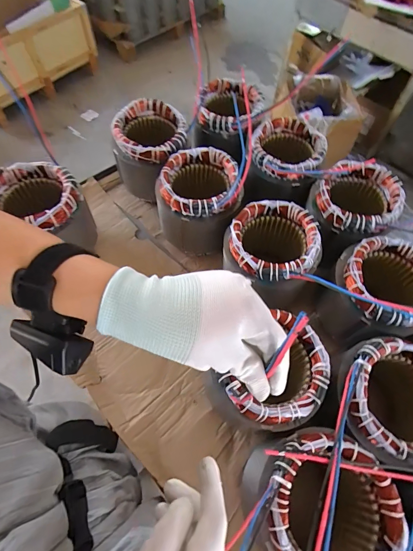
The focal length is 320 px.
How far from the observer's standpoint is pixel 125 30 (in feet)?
6.186

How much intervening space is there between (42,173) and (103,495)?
0.497 m

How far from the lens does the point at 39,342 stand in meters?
0.279

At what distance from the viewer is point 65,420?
1.213 feet

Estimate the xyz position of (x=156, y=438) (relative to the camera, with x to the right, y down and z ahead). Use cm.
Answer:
(-7.3, 23.9, 48.0)

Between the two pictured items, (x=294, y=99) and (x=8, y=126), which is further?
(x=8, y=126)

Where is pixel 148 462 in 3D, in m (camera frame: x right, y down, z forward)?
(-0.080, 0.256, 0.451)

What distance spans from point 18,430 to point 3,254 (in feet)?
0.466

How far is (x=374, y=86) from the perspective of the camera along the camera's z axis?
179.8 cm

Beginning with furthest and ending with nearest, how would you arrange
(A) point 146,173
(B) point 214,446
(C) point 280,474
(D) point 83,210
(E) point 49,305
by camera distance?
(A) point 146,173 → (D) point 83,210 → (B) point 214,446 → (C) point 280,474 → (E) point 49,305

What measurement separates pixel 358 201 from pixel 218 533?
1.803ft

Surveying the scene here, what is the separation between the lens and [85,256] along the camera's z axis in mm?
266

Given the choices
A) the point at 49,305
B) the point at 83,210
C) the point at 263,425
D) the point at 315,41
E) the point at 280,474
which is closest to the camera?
the point at 49,305

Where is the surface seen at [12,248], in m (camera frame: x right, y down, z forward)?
(-0.156, -0.022, 0.260)

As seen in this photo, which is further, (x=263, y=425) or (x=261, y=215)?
(x=261, y=215)

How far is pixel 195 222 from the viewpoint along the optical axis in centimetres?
54.8

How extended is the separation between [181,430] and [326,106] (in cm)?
187.3

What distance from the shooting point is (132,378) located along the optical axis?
1.747 feet

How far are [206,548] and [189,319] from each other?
0.167 metres

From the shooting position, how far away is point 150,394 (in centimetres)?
52.1

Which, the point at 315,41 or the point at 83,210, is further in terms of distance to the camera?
the point at 315,41

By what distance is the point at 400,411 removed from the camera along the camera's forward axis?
52.1 centimetres

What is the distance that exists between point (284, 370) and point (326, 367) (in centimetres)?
16.9
